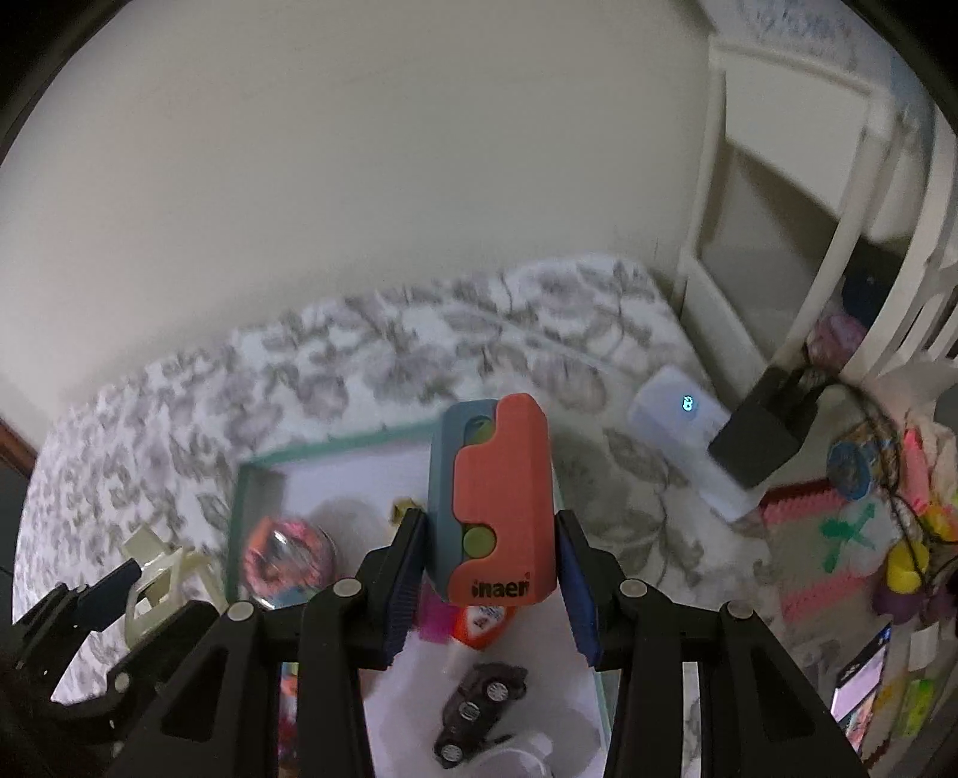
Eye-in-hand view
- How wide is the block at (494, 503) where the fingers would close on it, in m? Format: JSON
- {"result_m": 0.041}
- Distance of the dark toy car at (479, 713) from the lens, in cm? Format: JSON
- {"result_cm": 13.9}
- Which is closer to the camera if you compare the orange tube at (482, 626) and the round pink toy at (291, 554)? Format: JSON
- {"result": "orange tube"}
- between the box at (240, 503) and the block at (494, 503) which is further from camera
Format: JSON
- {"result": "box"}
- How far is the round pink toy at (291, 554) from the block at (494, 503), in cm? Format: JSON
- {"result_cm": 16.8}
